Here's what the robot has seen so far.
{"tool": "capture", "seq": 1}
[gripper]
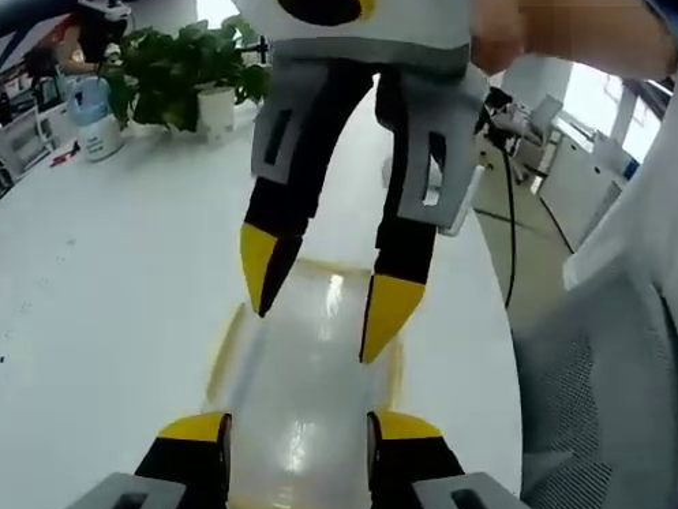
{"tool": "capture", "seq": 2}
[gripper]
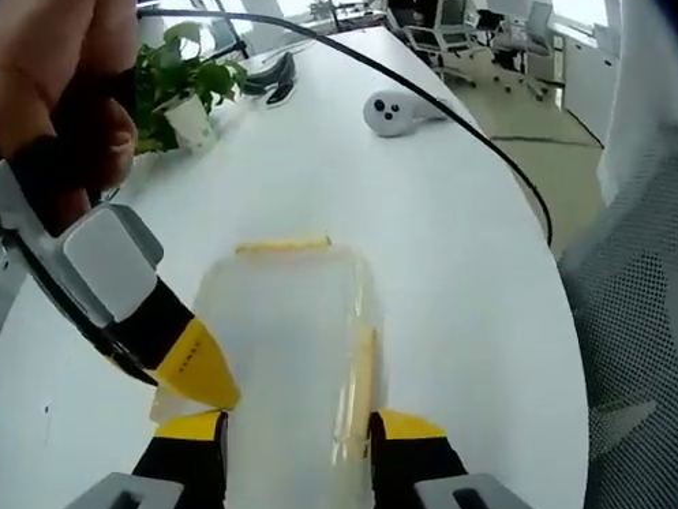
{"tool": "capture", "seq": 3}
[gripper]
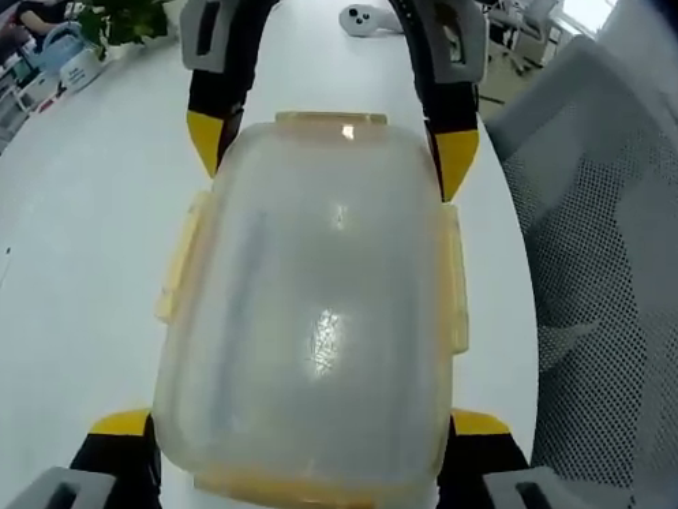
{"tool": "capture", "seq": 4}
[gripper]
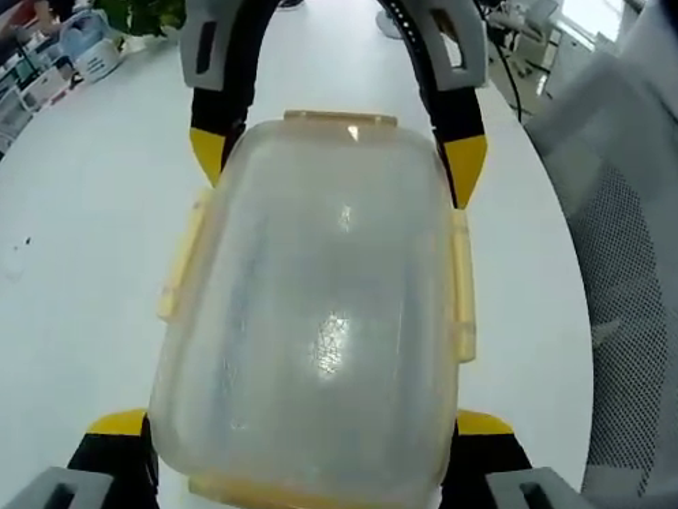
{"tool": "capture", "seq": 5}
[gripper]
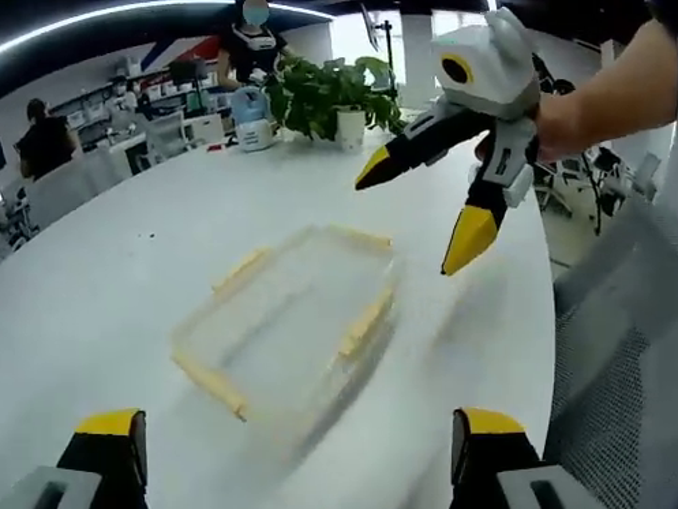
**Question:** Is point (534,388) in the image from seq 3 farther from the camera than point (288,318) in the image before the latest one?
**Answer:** yes

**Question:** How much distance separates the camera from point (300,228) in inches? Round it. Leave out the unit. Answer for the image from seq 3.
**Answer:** 4

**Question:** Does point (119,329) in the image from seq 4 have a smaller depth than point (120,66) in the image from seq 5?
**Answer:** yes

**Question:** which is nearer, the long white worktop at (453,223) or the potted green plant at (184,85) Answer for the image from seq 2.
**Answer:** long white worktop

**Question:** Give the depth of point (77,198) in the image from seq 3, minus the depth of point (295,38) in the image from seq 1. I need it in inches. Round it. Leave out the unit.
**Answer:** 5

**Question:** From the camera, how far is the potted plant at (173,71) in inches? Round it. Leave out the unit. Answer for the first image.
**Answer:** 14

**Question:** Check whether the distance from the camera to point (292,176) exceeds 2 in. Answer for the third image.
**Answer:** yes

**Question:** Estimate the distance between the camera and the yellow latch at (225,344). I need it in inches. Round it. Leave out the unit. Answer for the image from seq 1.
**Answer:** 9

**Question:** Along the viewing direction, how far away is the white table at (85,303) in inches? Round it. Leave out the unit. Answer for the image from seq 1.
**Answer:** 9

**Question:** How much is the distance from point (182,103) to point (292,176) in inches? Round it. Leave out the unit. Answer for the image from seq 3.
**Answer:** 11

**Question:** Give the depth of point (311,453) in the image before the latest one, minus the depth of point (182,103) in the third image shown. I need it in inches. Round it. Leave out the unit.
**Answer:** -9

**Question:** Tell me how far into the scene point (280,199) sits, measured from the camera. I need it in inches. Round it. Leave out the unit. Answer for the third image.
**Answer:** 5

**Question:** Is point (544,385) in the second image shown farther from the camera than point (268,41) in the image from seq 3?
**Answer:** no

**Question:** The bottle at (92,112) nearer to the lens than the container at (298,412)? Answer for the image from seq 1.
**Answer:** no

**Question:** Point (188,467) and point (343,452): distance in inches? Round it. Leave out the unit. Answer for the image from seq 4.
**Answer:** 2

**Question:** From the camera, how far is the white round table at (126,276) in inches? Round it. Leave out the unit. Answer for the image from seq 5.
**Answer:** 13

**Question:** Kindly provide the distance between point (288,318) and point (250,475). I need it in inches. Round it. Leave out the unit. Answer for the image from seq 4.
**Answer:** 2

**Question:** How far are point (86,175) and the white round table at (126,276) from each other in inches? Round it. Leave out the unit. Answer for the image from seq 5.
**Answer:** 38

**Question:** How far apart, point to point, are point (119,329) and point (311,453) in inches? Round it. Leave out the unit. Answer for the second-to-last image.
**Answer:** 7

